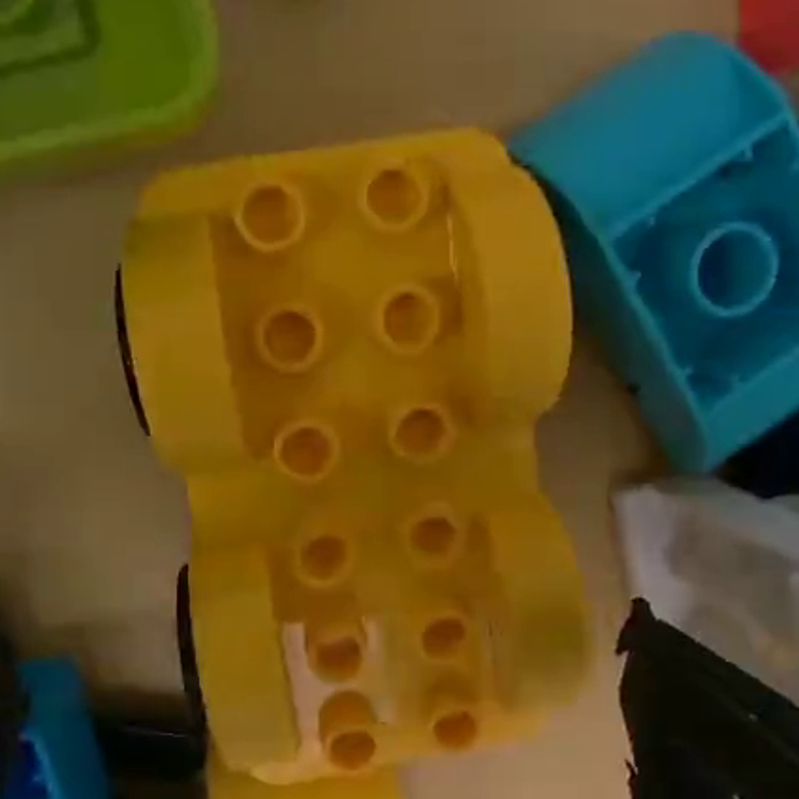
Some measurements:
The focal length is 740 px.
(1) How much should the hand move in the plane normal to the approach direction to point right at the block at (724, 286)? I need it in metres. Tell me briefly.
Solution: Move the gripper 0.062 m right and 0.039 m up.
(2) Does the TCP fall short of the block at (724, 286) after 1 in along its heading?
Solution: yes
